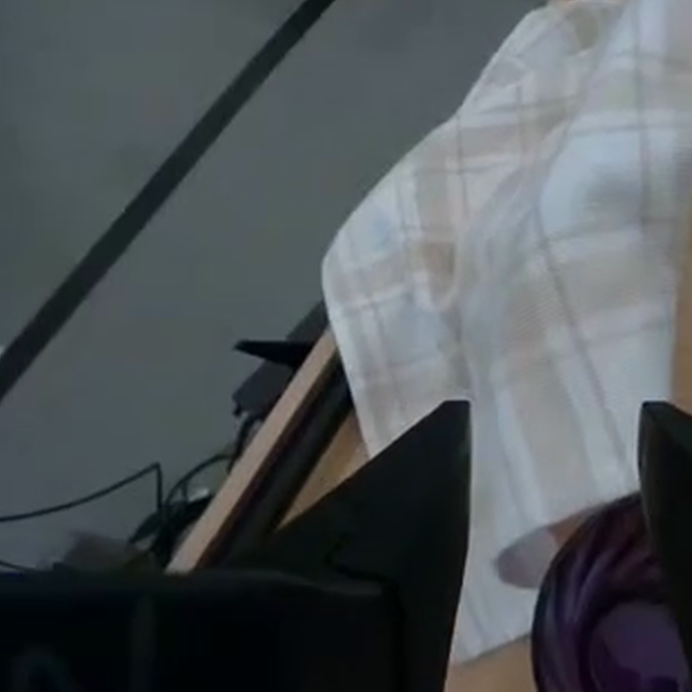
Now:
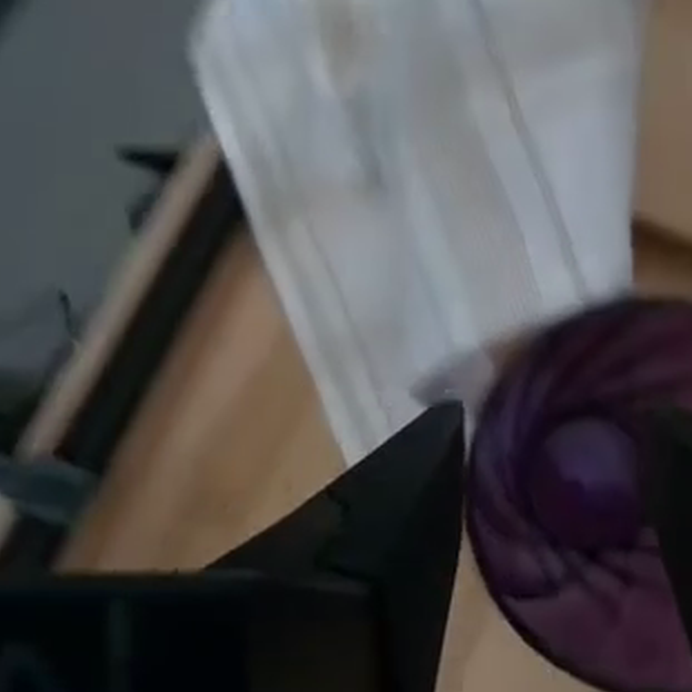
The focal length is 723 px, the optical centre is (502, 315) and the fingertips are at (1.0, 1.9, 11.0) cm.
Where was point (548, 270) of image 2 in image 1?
[602, 462]
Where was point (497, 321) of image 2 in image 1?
[561, 503]
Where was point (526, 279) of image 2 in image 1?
[584, 469]
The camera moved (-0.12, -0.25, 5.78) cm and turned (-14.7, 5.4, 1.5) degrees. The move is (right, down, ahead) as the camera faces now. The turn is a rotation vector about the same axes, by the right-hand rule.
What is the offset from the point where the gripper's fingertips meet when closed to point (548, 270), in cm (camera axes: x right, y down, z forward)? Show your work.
Match in image 1: (602, 462)
Lens distortion: small
Without the rotation = (602, 462) rotated by (14.7, -5.4, -1.5) degrees = (533, 272)
Shift in x = 533 - 548 = -15 px
Pixels from centre = 533 - 502 = 31 px
Depth = (focal length × move right - pixels from centre × move ahead) / shift = (723 × (-0.12) - 31 × 5.78) / (-15) = (-86.76 - 179.18) / (-15) = -265.94 / (-15) = 17.7 cm
Right of the camera = (x - centre x) × depth / focal length = (548 - 502) × 17.7 / 723 = 1.1 cm
Down from the camera = (y - centre y) × depth / focal length = (270 - 315) × 17.7 / 723 = -1.1 cm
Offset = (right, down, depth) - fingertips = (1.1, -1.1, 17.7) - (1.0, 1.9, 11.0) = (0.1, -3.0, 6.7) cm
Would the fingertips close on that exact spot? no
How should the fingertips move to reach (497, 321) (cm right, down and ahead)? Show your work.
Match in image 1: (561, 503)
Lens distortion: small, but the parallax is too slight for a reliable depth
Depth by eye ≈ 17.9 cm
Right of the camera = (x - centre x) × depth / focal length = (497 - 502) × 17.9 / 723 = -0.1 cm
Down from the camera = (y - centre y) × depth / focal length = (321 - 315) × 17.9 / 723 = 0.1 cm
Offset = (right, down, depth) - fingertips = (-0.1, 0.1, 17.9) - (1.0, 1.9, 11.0) = (-1.1, -1.8, 6.9) cm
Would the fingertips close on that exact spot? no
